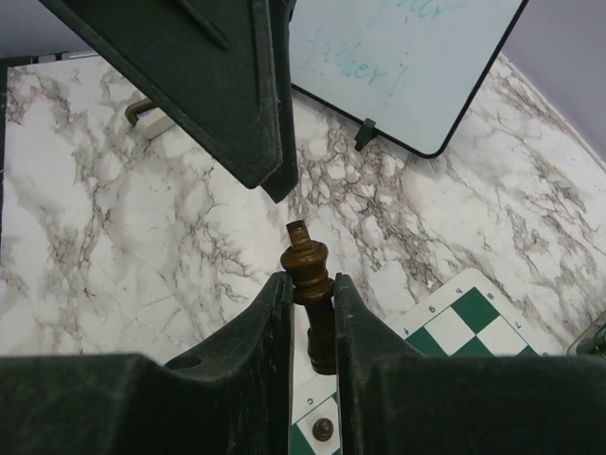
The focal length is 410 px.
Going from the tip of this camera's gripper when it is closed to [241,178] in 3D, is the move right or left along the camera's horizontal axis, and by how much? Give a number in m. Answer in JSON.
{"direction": "left", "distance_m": 0.021}

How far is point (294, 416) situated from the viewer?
0.347m

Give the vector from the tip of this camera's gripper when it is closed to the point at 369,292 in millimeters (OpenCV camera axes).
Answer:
(63, 46, 263)

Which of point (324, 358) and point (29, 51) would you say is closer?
point (324, 358)

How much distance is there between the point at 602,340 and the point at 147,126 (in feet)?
1.695

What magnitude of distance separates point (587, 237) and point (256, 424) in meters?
0.520

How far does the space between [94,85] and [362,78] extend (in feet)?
1.156

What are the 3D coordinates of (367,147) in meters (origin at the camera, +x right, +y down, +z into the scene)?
(0.083, -0.102, 0.519)

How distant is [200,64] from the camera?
0.113 m

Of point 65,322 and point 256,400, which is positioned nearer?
point 256,400

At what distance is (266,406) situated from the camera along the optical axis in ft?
0.243

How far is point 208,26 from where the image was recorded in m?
0.110

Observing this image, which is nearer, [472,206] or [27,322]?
[27,322]

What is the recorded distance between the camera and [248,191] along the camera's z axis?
1.557ft

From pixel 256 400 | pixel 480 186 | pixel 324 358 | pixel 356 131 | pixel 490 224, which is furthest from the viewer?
pixel 356 131

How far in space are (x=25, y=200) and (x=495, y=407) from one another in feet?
1.743

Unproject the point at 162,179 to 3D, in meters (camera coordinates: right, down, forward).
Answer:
(-0.159, -0.054, 0.479)

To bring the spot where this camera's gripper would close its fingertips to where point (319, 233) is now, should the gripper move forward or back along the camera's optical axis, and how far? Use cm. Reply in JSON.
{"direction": "forward", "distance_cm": 29.8}

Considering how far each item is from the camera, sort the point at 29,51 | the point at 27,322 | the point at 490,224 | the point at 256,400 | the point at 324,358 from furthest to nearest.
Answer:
the point at 29,51, the point at 490,224, the point at 27,322, the point at 324,358, the point at 256,400

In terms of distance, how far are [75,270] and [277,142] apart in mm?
375

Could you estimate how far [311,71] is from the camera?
524 mm

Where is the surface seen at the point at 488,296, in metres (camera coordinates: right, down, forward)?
(0.191, 0.071, 0.411)

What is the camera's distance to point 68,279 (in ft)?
1.348

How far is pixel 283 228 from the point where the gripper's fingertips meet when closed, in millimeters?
302

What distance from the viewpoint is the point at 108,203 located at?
0.460 metres

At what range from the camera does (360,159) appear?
1.667ft

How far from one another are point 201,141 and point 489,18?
0.427 m
